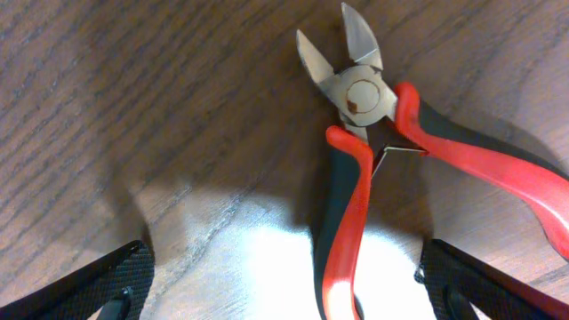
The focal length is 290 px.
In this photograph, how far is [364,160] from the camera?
0.241 feet

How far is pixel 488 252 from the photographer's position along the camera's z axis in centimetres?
9.5

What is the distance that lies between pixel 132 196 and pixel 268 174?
4.4cm

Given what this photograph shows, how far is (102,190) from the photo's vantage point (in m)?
0.09

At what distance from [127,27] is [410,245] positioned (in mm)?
107

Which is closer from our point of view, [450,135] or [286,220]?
[450,135]

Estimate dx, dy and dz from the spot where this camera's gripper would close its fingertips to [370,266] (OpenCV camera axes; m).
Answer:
(0.030, 0.002, 0.002)

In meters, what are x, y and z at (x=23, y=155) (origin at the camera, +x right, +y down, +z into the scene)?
(-0.079, -0.001, 0.088)

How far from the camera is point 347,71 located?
0.07m

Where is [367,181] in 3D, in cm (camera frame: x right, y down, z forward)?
(2.2, 0.6, 7.5)

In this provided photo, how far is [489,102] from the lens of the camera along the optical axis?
80 millimetres

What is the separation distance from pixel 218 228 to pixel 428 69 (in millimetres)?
78

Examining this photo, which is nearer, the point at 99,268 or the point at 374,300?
the point at 99,268

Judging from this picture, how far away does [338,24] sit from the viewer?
0.07 metres

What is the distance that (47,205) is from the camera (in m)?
0.09

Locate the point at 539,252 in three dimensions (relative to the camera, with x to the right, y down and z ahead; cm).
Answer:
(8.5, 3.1, 9.4)

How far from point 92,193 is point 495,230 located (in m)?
0.13

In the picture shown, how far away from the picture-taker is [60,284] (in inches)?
2.52

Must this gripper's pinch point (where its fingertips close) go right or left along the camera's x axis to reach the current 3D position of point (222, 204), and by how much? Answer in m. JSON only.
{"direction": "left", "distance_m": 0.019}

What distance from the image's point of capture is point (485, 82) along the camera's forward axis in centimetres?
7.8

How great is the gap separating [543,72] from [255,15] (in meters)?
0.08

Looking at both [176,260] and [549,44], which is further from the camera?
[176,260]

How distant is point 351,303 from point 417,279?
0.03m

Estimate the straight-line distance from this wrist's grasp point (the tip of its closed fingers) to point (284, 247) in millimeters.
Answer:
6

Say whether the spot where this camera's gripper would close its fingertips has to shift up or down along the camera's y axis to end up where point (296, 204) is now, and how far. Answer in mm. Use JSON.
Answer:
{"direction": "up", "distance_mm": 21}
